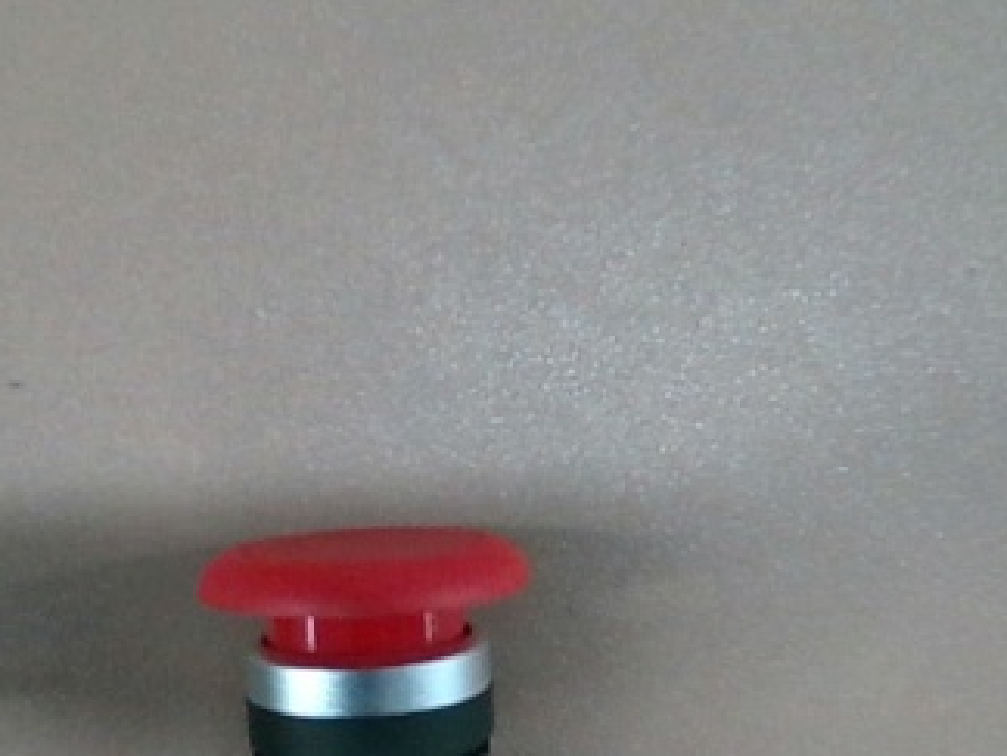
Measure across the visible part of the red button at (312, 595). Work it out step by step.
Real size ≈ 3.8 cm
Edges: (200, 595), (508, 595)
Size in pixels = 508 - 200 = 308 px
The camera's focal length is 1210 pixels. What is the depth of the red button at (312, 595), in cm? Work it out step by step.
Depth = focal length * real size / size in pixels = 1210 * 3.8 / 308 = 14.9 cm
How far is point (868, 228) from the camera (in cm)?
16.1
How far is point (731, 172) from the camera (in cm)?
16.0
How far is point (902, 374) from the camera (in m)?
0.162
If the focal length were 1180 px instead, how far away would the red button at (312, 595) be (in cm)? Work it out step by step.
Depth = focal length * real size / size in pixels = 1180 * 3.8 / 308 = 14.6 cm
